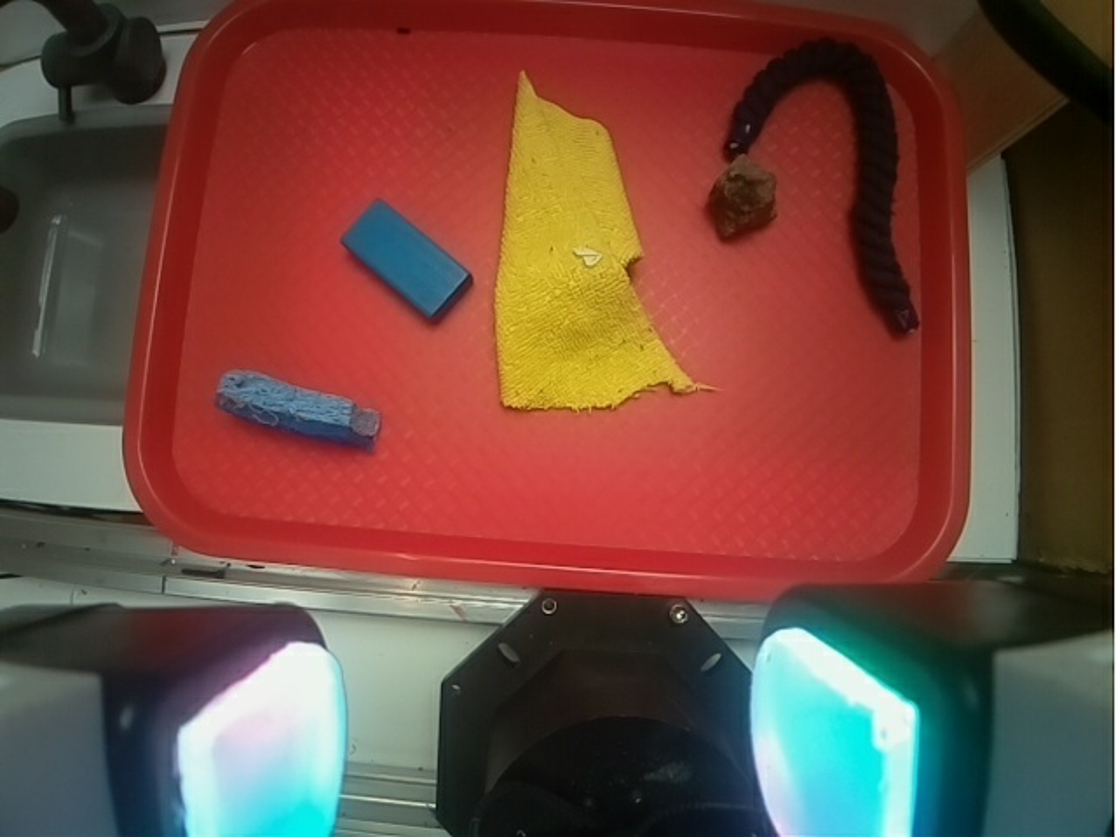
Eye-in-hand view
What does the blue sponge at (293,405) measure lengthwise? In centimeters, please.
In real life, the blue sponge at (293,405) is about 8.0 cm long.
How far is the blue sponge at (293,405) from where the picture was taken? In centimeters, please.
The depth of the blue sponge at (293,405) is 27.2 cm.
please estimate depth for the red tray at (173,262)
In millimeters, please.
From the lens, the red tray at (173,262) is about 287 mm away.
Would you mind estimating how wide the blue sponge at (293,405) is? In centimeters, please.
The blue sponge at (293,405) has a width of 2.2 cm.
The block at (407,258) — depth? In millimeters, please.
Along the camera's viewing axis, the block at (407,258) is 282 mm out.
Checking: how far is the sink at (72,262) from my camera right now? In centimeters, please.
In this image, the depth of the sink at (72,262) is roughly 30.0 cm.
